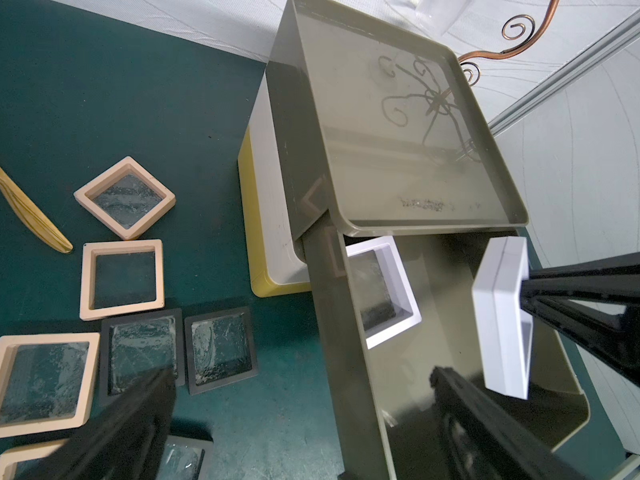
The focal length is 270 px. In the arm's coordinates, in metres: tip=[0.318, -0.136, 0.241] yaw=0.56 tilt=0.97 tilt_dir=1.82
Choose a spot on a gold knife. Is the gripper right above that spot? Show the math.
Gold knife: pixel (41, 224)
Where the gripper would land: (219, 373)
Offset right in the picture ≈ -0.186 m
Offset up in the picture ≈ 0.127 m
Picture right, in the arm's axes = (cos(yaw), sin(yaw)) = (cos(0.56), sin(0.56)) = (0.847, 0.531)
Picture up, in the arm's axes = (-sin(yaw), cos(yaw)) = (-0.531, 0.847)
Move = offset right · picture right + offset up · picture up = -0.186 · (0.847, 0.531) + 0.127 · (-0.531, 0.847) = (-0.225, 0.009) m
Target = tip + move = (0.318, -0.136) + (-0.225, 0.009) = (0.093, -0.127) m
Distance to move = √((-0.225)² + 0.009²) = 0.225 m
Lined up (within 0.02 m)? 0.225 ≥ 0.02, so no
